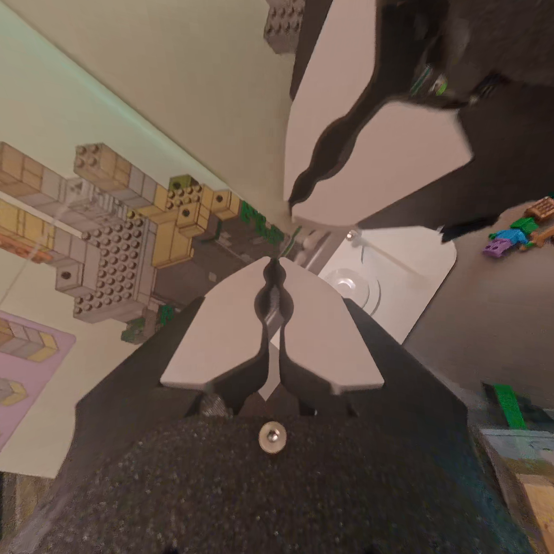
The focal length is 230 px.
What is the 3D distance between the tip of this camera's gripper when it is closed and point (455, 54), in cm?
10.8

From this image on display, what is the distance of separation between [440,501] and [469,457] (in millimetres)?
15

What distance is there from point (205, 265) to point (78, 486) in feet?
0.293

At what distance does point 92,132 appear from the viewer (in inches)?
3.47

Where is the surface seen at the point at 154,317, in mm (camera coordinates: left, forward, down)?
(64, 121, 21)

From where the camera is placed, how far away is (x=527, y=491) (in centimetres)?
8.3

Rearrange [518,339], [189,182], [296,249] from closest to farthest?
[189,182]
[296,249]
[518,339]

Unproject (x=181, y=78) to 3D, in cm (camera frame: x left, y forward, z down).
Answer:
(3.6, 8.7, -7.4)

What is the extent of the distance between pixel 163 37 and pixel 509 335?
31.7 centimetres

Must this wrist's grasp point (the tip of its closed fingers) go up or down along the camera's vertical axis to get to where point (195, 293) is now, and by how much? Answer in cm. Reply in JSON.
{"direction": "down", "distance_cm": 1.8}

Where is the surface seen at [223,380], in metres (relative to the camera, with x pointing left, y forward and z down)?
(0.015, 0.064, 0.029)

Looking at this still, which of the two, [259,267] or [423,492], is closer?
[423,492]

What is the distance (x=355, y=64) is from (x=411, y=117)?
0.025 meters

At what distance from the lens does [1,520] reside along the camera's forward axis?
189.0cm

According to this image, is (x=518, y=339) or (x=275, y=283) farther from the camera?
(x=518, y=339)

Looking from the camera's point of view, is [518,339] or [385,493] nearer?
[385,493]

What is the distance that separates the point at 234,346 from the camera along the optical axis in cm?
7.4

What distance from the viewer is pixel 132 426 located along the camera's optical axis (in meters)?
0.054

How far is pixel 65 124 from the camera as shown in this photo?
8.4 cm

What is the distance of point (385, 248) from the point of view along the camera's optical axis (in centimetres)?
29.0

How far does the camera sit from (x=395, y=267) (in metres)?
0.278

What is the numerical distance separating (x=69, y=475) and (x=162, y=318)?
0.265 feet

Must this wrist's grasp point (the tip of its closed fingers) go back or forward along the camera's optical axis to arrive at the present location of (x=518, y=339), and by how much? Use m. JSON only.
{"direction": "forward", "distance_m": 0.067}

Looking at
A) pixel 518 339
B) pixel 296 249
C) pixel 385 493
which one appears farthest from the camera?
pixel 518 339

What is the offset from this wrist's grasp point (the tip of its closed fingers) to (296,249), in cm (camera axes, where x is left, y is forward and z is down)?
(-1.3, 0.0, -0.8)

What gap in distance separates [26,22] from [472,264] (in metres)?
0.341

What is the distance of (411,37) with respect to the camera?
0.066 m
